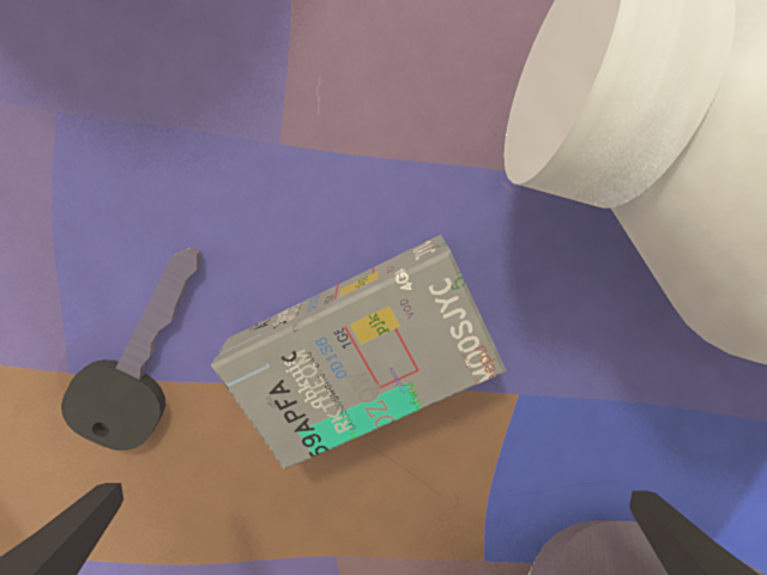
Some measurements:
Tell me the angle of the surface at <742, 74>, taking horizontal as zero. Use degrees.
37

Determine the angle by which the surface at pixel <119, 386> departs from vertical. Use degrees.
90

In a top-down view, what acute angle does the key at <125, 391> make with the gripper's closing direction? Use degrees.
59

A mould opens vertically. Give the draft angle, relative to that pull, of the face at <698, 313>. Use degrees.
5

